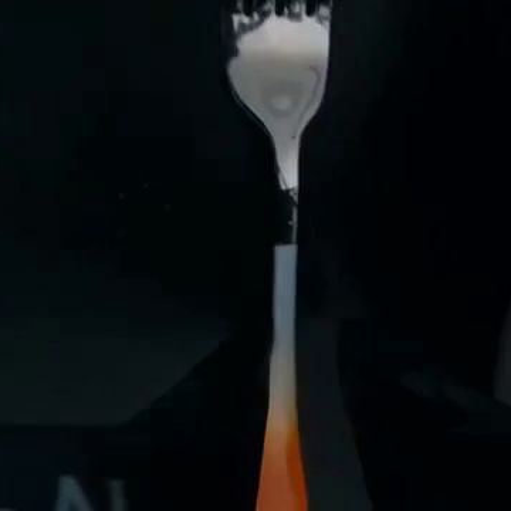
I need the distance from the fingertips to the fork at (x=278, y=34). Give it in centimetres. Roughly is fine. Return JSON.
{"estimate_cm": 7}
